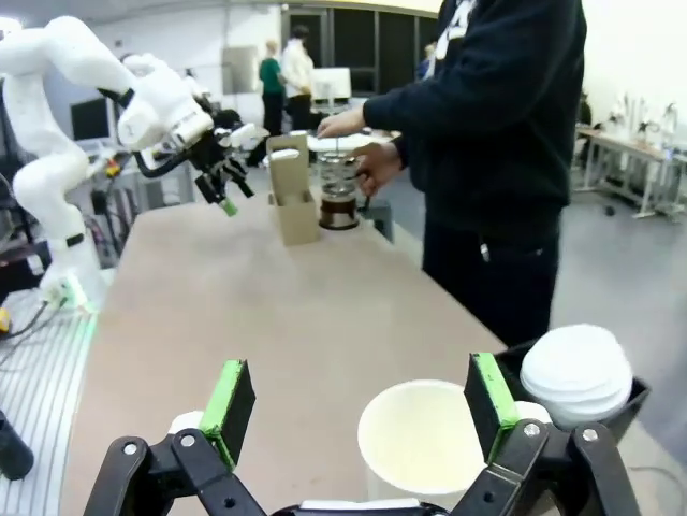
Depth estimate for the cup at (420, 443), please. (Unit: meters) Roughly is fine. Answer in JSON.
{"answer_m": 0.25}
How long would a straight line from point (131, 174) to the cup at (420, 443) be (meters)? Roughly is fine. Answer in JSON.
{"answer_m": 2.38}
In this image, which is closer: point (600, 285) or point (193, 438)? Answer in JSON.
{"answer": "point (193, 438)"}
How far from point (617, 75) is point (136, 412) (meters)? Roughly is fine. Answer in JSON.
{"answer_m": 7.44}
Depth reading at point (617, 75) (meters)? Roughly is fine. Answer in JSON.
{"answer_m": 4.88}
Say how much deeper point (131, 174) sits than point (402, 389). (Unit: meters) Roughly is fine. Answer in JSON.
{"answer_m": 1.85}
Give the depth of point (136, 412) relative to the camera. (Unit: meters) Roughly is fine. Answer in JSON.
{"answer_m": 0.42}
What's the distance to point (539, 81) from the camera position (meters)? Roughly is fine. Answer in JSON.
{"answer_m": 0.48}
